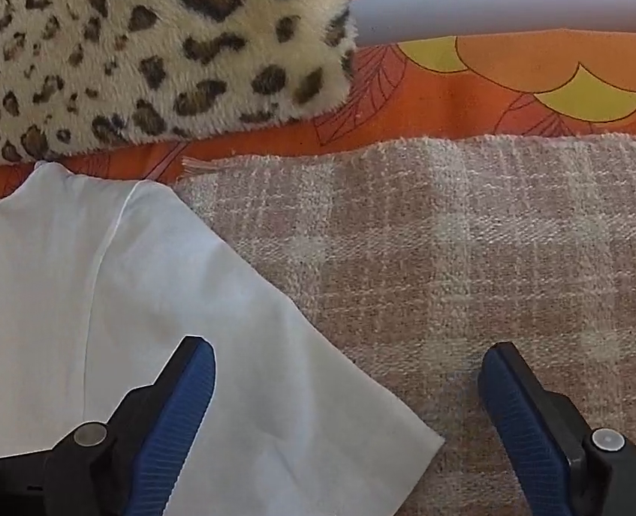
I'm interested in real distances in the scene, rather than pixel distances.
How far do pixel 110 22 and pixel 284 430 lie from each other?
0.170 m

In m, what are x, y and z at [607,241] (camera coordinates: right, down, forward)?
(0.089, -0.004, 0.125)

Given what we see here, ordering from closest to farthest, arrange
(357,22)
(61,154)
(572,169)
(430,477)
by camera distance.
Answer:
(430,477), (572,169), (61,154), (357,22)

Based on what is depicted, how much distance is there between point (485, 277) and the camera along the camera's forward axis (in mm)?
132

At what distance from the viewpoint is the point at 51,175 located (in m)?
0.214

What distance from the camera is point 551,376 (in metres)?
0.115

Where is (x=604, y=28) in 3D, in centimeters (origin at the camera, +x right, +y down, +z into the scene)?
(19.1, -15.2, 24.3)

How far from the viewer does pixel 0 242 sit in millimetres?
212

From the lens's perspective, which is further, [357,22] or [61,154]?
[357,22]

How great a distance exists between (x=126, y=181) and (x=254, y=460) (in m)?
0.130

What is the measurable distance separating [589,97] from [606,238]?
0.073 m

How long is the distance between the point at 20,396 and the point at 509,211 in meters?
0.204

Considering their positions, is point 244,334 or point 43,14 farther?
point 43,14

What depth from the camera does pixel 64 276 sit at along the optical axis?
0.185 metres

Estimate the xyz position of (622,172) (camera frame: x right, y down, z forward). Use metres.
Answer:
(0.103, -0.028, 0.133)

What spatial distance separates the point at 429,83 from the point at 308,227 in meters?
0.084

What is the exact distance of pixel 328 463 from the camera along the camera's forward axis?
12.2cm

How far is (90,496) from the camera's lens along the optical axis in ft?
0.210

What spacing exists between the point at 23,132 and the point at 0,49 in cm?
4.9

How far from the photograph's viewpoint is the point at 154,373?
0.151m

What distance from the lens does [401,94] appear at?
185 mm

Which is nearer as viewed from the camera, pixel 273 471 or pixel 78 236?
pixel 273 471

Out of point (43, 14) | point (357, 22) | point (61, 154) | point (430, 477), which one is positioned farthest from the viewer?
point (357, 22)
